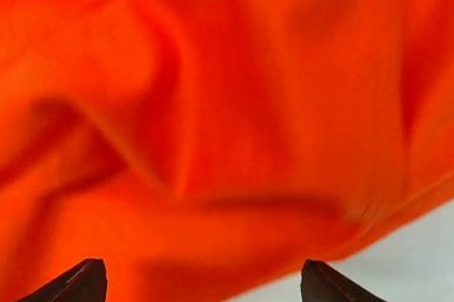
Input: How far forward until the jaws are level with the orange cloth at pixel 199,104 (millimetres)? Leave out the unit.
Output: 48
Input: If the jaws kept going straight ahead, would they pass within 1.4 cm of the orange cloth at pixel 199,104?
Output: no
